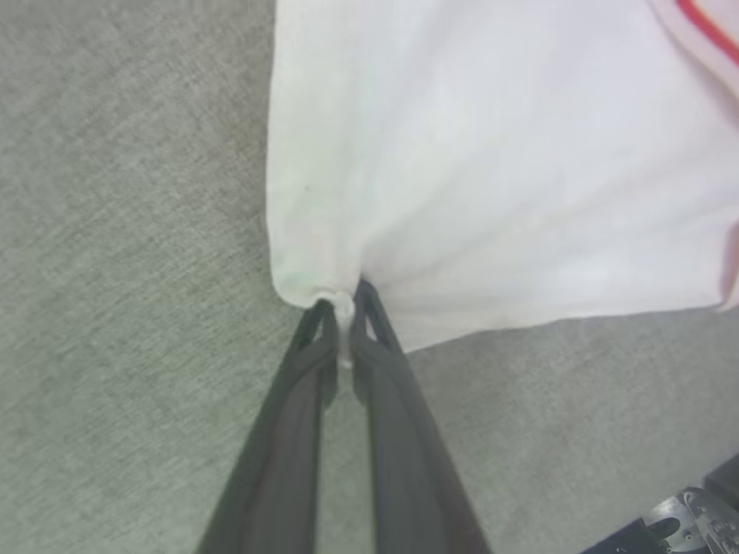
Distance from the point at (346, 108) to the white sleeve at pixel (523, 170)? Somewhere around 0.047 m.
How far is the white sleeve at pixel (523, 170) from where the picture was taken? About 0.095 m from the camera.
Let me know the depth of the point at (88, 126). Roughly 0.085 m.
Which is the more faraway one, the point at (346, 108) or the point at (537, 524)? It would be the point at (537, 524).
